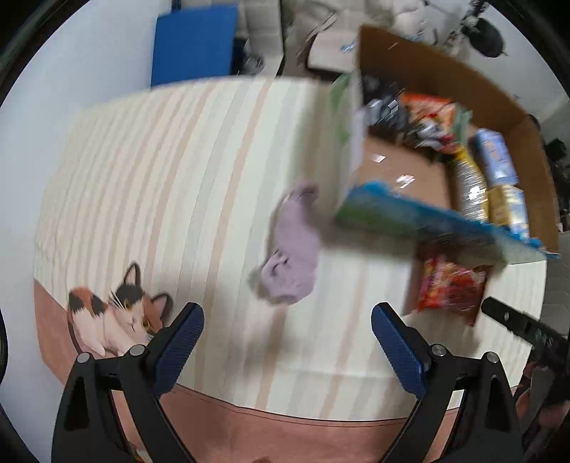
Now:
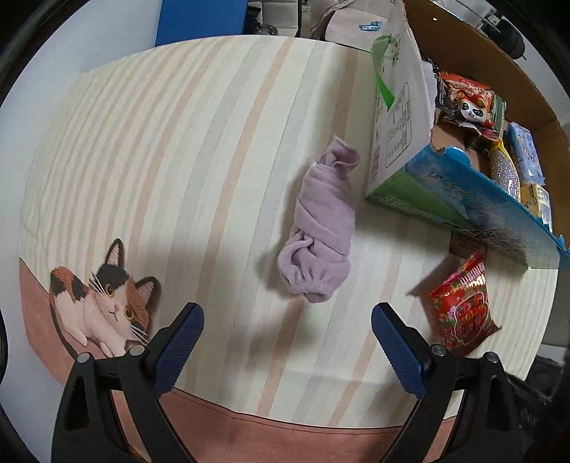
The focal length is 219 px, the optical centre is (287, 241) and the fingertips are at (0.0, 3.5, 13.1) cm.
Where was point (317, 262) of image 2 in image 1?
[291, 275]
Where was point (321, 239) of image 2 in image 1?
[293, 256]
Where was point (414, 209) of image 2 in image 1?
[373, 226]
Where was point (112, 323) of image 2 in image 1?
[129, 333]
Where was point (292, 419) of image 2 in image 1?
[287, 411]
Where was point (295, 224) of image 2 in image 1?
[275, 245]
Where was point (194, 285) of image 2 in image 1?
[200, 297]
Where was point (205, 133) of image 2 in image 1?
[203, 172]
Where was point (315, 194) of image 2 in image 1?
[286, 222]
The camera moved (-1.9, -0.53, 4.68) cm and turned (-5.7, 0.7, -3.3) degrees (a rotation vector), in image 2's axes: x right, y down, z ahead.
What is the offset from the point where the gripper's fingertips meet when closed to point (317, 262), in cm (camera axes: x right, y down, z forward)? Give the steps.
Same point in image 1: (291, 275)
Lens distortion: small
Without the rotation = (291, 275) rotated by (5.7, -0.7, 3.3) degrees = (287, 253)
Parallax in x = 287 - 317 = -30 px
Pixels from centre = 287 - 287 = 0 px
Depth = (focal length * move right - pixels from centre * move ahead) / parallax = (219 * (-1.9) - 0 * 4.68) / (-30) = (-416.1 - 0) / (-30) = -416.1 / (-30) = 13.9 cm
Right of the camera = (x - centre x) * depth / focal length = (317 - 287) * 13.9 / 219 = 1.9 cm
Down from the camera = (y - centre y) * depth / focal length = (262 - 241) * 13.9 / 219 = 1.3 cm
Offset = (right, down, depth) - fingertips = (1.9, 1.3, 13.9) - (0.0, 3.5, 13.1) = (1.9, -2.2, 0.8) cm
Between the fingers? no
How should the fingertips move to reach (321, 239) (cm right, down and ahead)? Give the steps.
Same point in image 1: (293, 256)
Lens distortion: small
Without the rotation = (293, 256) rotated by (5.7, -0.7, 3.3) degrees = (290, 234)
Parallax in x = 290 - 321 = -31 px
Pixels from centre = 290 - 287 = 3 px
Depth = (focal length * move right - pixels from centre * move ahead) / parallax = (219 * (-1.9) - 3 * 4.68) / (-31) = (-416.1 - 14.04) / (-31) = -430.14 / (-31) = 13.9 cm
Right of the camera = (x - centre x) * depth / focal length = (321 - 287) * 13.9 / 219 = 2.2 cm
Down from the camera = (y - centre y) * depth / focal length = (239 - 241) * 13.9 / 219 = -0.1 cm
Offset = (right, down, depth) - fingertips = (2.2, -0.1, 13.9) - (0.0, 3.5, 13.1) = (2.2, -3.6, 0.8) cm
Between the fingers? no
